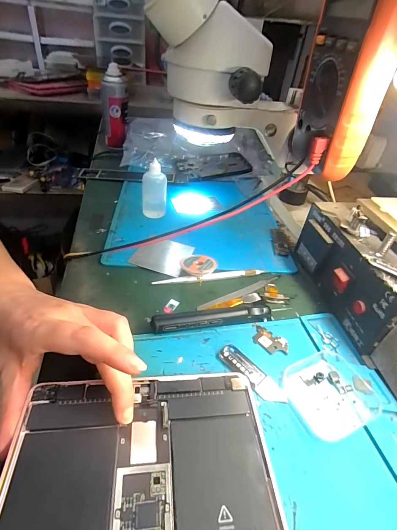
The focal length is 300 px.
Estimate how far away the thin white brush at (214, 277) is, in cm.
35.9
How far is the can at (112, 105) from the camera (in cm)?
61.5
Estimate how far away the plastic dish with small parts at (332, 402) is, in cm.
25.6
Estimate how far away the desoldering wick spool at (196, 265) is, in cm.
36.6
